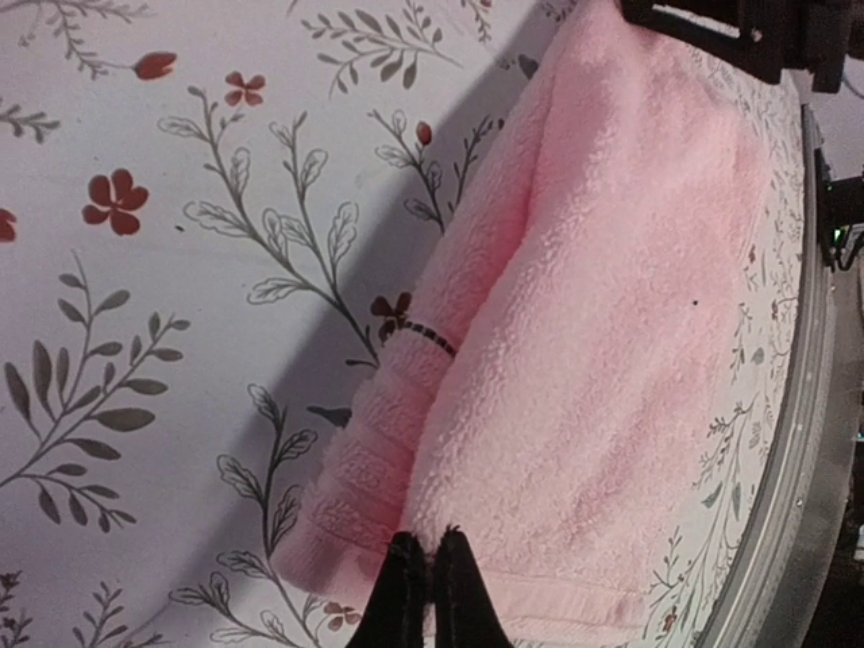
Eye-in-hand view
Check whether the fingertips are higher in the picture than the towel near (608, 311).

no

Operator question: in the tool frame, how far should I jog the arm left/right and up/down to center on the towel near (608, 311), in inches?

2.3 to the right; 1.0 up

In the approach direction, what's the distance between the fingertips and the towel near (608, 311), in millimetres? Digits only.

71

